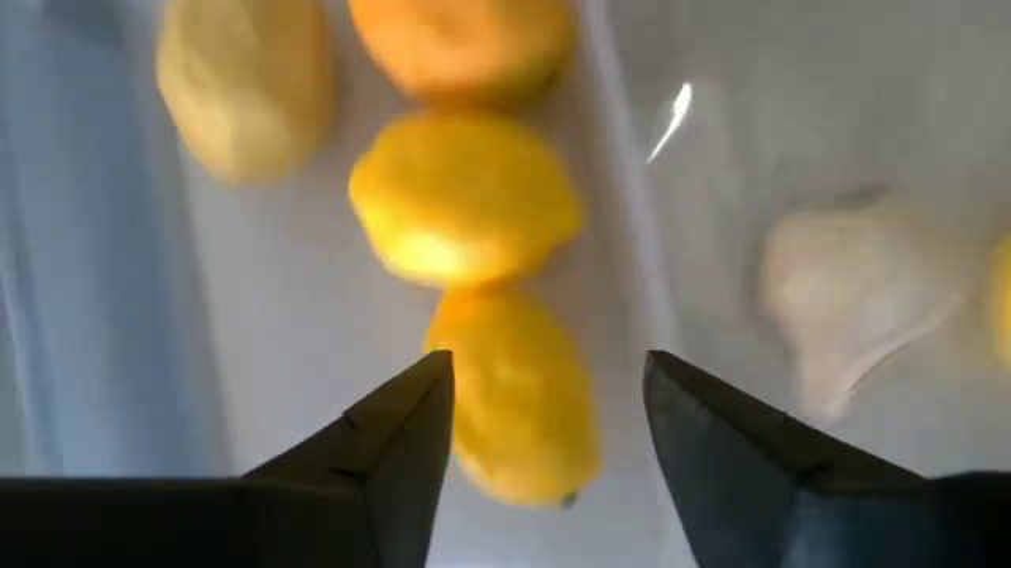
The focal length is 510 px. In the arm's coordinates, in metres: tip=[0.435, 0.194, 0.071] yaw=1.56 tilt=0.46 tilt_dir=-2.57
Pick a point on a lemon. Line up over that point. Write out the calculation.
Lemon: at (514, 392)
Where the gripper would land: (580, 359)
Error right in the picture ≈ -0.016 m
Error up in the picture ≈ -0.007 m
Picture right, in the arm's axes = (cos(yaw), sin(yaw)) = (cos(1.56), sin(1.56)) = (0.011, 1.000)
Picture up, in the arm's axes = (-sin(yaw), cos(yaw)) = (-1.000, 0.011)
Move = error right × picture right + error up × picture up = -0.016 × (0.011, 1.000) + (-0.007) × (-1.000, 0.011) = (0.007, -0.016) m
Goal = tip + move = (0.435, 0.194) + (0.007, -0.016) = (0.442, 0.178) m
Length of the move = √(0.007² + (-0.016)²) = 0.017 m
Lined up already (within 0.02 m)? 0.017 < 0.02, so yes
